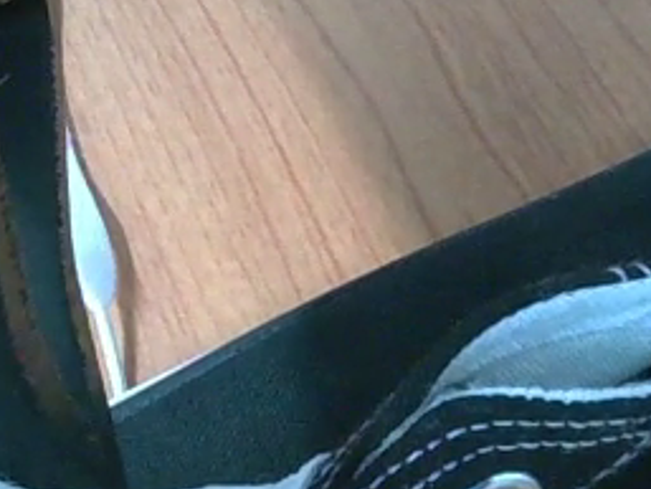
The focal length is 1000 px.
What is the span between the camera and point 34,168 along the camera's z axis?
10.8 centimetres

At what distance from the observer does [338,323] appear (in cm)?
15.7

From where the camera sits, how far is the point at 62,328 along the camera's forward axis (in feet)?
0.35

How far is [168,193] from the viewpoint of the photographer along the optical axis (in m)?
0.21

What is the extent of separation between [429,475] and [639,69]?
10.4 cm

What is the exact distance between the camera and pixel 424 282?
0.505ft

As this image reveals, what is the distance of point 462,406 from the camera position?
0.11 metres

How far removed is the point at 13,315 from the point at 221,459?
3.12 inches

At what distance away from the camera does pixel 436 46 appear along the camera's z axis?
199 millimetres

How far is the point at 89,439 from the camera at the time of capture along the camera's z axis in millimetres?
100

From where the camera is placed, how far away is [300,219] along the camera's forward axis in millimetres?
195

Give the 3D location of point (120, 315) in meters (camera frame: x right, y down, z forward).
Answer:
(-0.042, 0.015, 0.200)

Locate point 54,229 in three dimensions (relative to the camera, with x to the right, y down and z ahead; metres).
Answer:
(-0.031, -0.002, 0.109)

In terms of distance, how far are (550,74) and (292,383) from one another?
7.8 centimetres

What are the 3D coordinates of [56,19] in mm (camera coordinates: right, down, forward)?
(-31, -26, 112)
